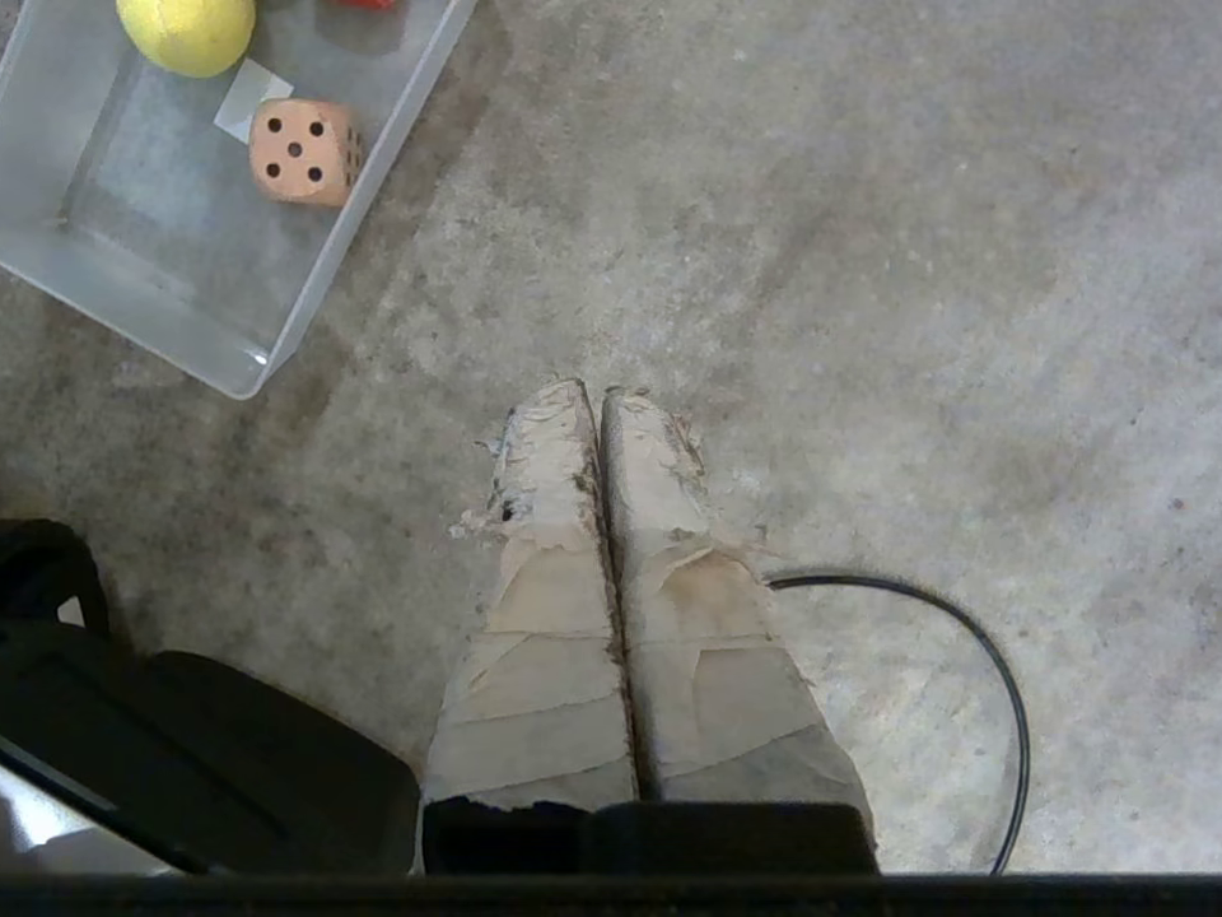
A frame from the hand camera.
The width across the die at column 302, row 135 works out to 5.8 cm.
